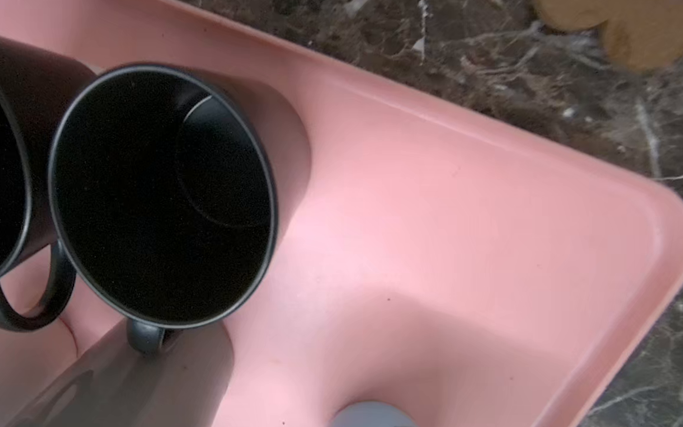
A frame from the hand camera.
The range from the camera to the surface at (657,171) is twenty-one centimetres.
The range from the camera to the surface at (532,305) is twenty-two centimetres.
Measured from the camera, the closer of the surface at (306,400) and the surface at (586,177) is the surface at (586,177).
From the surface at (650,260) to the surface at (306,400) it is nineteen centimetres.
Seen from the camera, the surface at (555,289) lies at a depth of twenty-two centimetres.
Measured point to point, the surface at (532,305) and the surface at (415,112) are eleven centimetres apart.
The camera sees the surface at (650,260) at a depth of twenty-two centimetres.
